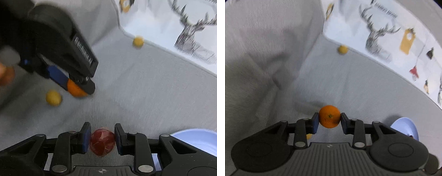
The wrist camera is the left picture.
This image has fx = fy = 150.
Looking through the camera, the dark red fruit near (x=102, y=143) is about 12.2 centimeters away.
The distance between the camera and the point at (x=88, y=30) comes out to 31.3 centimeters.
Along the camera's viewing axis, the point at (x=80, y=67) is 12.7 centimeters out.
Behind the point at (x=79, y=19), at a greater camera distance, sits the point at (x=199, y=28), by 5.5 centimeters.
